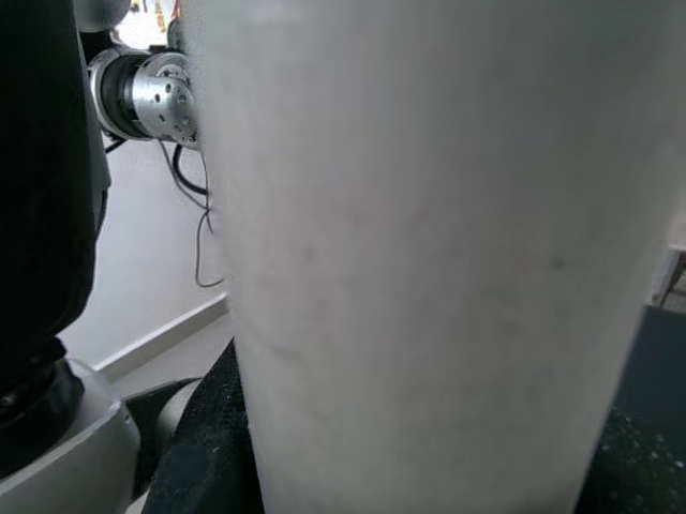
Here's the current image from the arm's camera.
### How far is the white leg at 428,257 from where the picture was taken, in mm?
60 mm.

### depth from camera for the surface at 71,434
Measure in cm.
24.3 cm.

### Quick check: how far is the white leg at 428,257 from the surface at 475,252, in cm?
0.6 cm.

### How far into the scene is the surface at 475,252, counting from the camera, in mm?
59 mm.

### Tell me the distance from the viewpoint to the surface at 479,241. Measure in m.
0.059 m.

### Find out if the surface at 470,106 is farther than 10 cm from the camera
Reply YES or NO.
NO.

